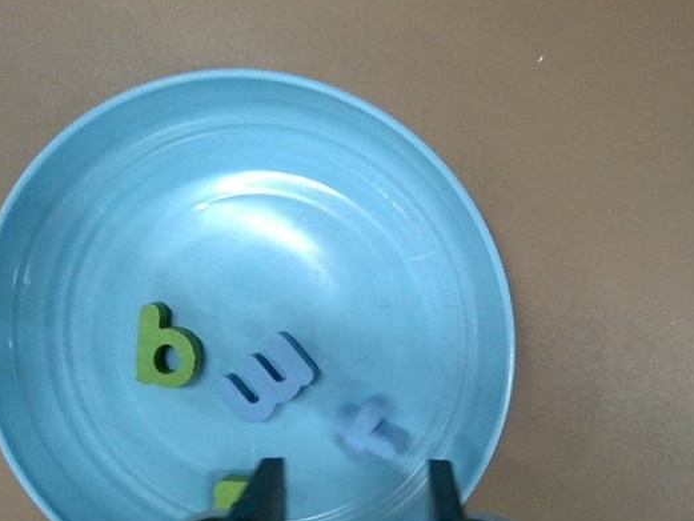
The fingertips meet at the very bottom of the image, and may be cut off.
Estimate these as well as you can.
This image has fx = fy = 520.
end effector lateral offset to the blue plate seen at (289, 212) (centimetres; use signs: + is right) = -2.8
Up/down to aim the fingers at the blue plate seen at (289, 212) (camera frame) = up
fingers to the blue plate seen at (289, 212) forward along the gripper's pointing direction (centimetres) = 4.7
